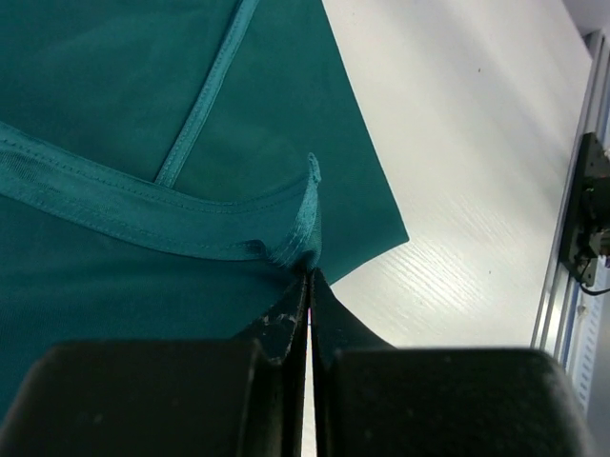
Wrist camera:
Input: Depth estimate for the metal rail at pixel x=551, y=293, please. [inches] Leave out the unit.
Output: 15.6
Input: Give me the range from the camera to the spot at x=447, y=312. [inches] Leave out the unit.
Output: 11.6
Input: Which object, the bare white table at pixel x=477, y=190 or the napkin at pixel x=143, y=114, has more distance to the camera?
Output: bare white table
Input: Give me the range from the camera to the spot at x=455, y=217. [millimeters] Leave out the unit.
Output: 314
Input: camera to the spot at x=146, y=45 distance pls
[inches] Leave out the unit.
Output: 7.1
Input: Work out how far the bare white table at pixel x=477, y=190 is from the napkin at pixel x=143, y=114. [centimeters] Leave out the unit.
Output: 28.1
